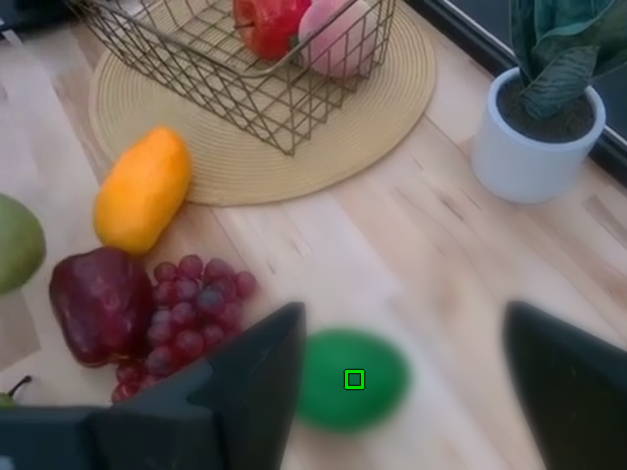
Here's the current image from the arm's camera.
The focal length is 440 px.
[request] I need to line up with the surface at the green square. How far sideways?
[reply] Left: 1.6 cm
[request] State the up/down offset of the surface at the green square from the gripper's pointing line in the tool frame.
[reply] Down: 11.3 cm
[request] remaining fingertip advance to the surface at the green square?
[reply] Approx. 12.5 cm
